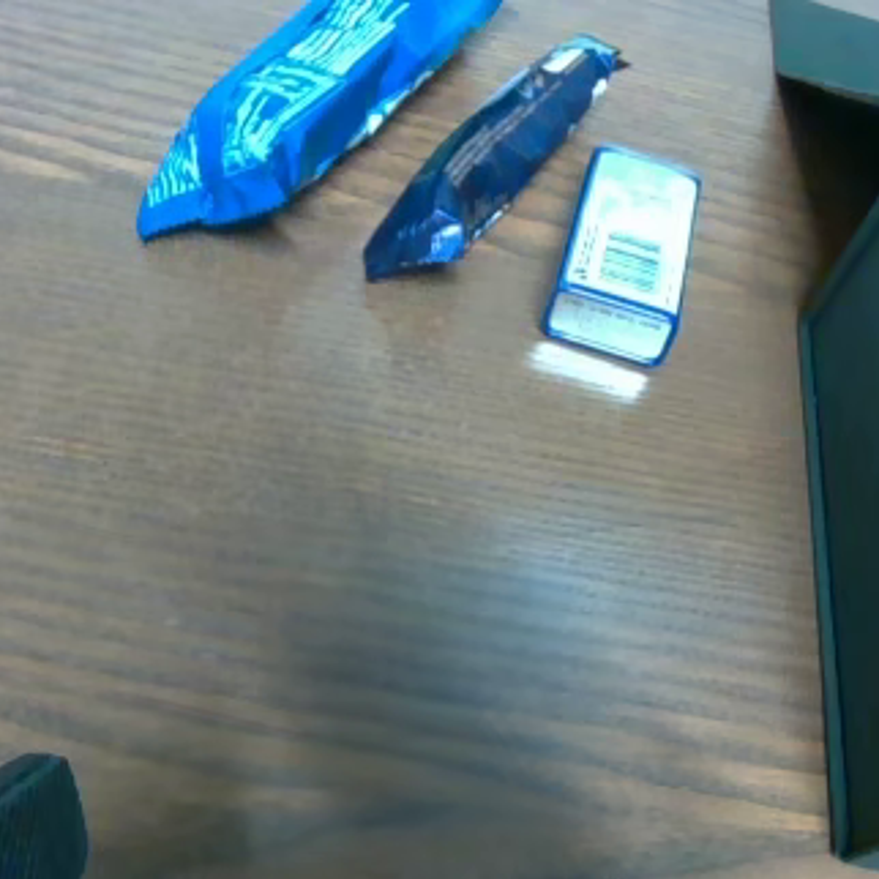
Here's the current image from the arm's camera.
Q1. If a left-to-right scan line sweeps across the photo, does it pass the gripper before or after the blue packet seen at <315, 91>?
1) before
2) after
A1. 2

Q2. Starting at the blue packet seen at <315, 91> in the picture, which horizontal direction leads toward the dark blue snack bar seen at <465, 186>, left or right?
1) right
2) left
A2. 1

